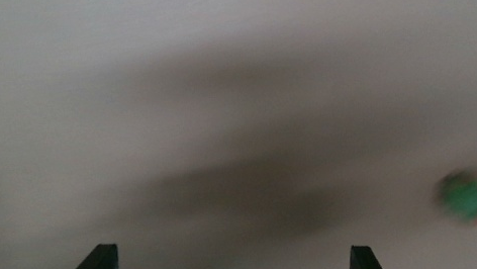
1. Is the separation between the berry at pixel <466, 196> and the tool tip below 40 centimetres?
Yes
